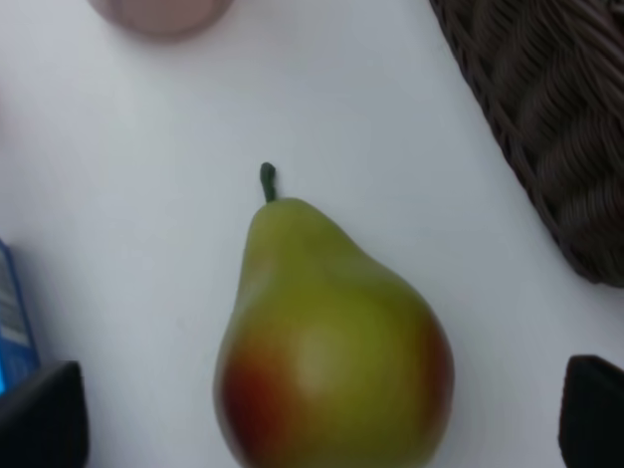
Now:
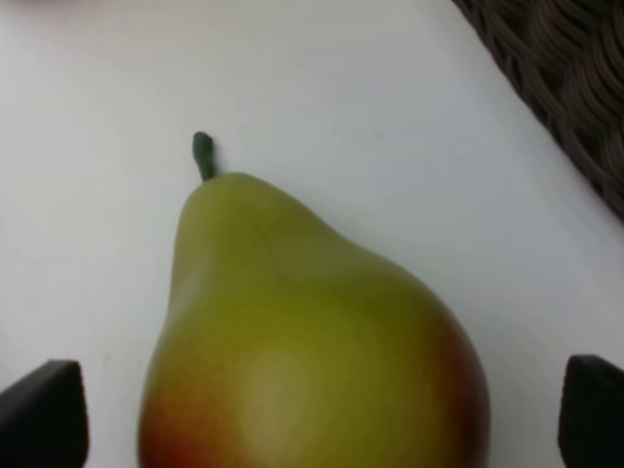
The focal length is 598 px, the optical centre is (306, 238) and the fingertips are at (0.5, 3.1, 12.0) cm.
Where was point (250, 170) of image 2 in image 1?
[302, 197]
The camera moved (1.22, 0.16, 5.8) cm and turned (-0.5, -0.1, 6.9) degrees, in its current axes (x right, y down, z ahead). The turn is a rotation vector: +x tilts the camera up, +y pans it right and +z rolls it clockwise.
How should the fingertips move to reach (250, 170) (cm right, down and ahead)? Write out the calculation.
Match in image 1: (302, 197)
Lens distortion: small
Without the rotation = (302, 197) rotated by (0.5, 0.1, -6.9) degrees = (298, 192)
Parallax in x = 298 − 250 = 48 px
Pixels from centre = 298 − 306 = -8 px
Depth = (focal length × move right − pixels from centre × move ahead) / parallax = (598 × 1.22 − (-8) × 5.8) / 48 = (729.56 − (-46.4)) / 48 = 775.96 / 48 = 16.2 cm
Right of the camera = (x − centre x) × depth / focal length = (250 − 306) × 16.2 / 598 = -1.5 cm
Down from the camera = (y − centre y) × depth / focal length = (170 − 238) × 16.2 / 598 = -1.8 cm
From the fingertips = (right, down, depth) − fingertips = (-1.5, -1.8, 16.2) − (0.5, 3.1, 12.0) = (-2.0, -4.9, 4.2) cm
Is that point where the fingertips would close? no
